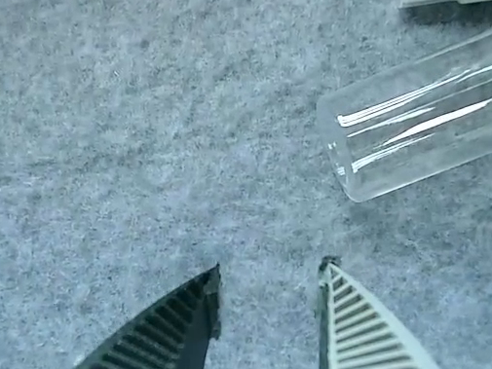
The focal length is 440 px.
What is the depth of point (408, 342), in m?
0.096
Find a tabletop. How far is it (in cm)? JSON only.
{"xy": [68, 130], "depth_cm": 20.9}
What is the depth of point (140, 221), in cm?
19.7
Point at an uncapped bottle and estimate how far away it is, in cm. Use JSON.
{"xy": [438, 130], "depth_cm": 18.2}
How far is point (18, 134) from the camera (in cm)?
21.3
